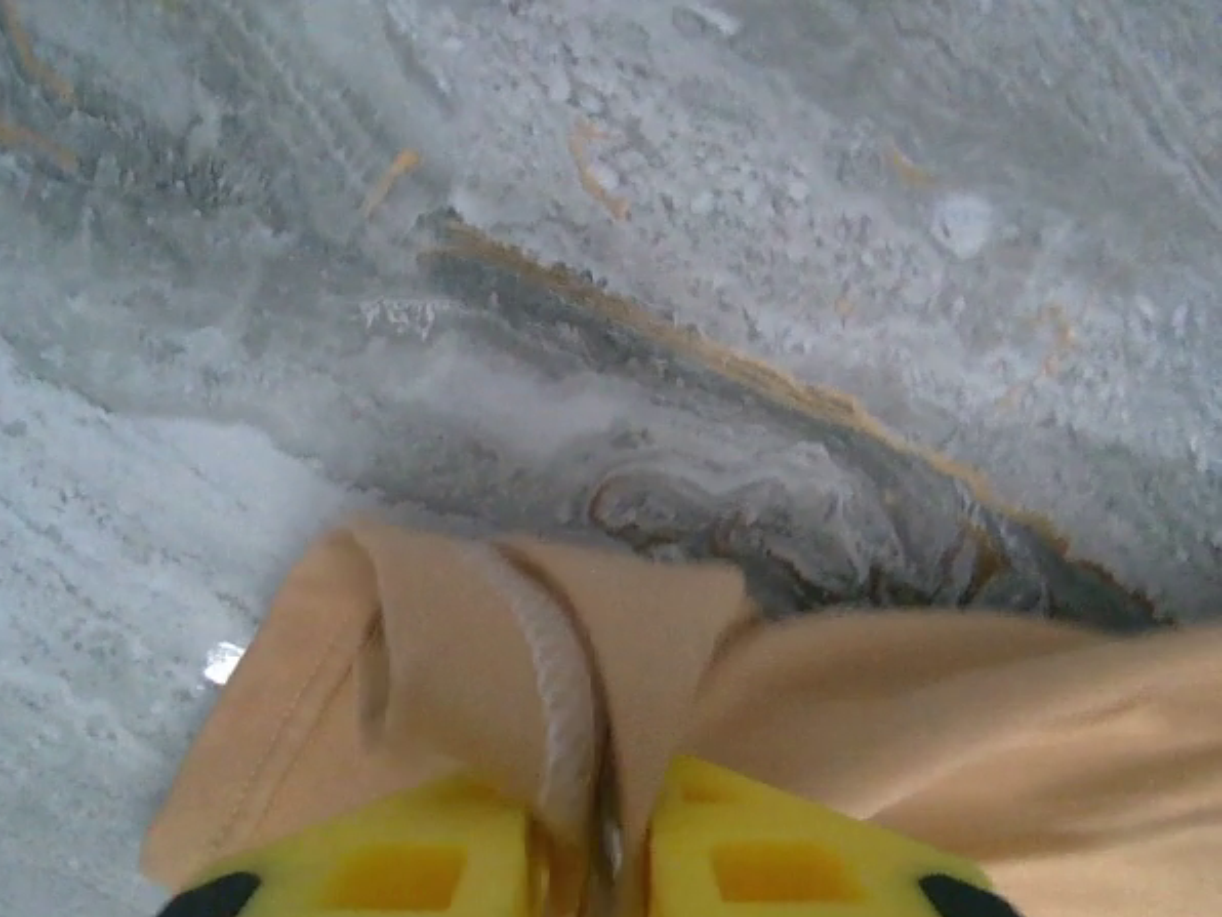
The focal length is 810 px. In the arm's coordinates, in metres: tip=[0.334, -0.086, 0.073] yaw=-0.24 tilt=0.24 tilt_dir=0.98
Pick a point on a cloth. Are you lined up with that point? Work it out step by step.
Cloth: pixel (1042, 749)
Where the gripper would land: (560, 616)
Offset right in the image: about 0.089 m
Offset up in the image: about -0.026 m
Image right, in the arm's axes = (cos(yaw), sin(yaw)) = (cos(-0.24), sin(-0.24)) = (0.971, -0.238)
Image up, in the arm's axes = (-sin(yaw), cos(yaw)) = (0.238, 0.971)
Move = offset right * image right + offset up * image up = 0.089 * (0.971, -0.238) + (-0.026) * (0.238, 0.971) = (0.080, -0.046) m
New position = tip + move = (0.334, -0.086) + (0.080, -0.046) = (0.414, -0.132) m
Distance to move = sqrt(0.080^2 + (-0.046)^2) = 0.092 m
Lined up (within 0.02 m)? 0.092 >= 0.02, so no
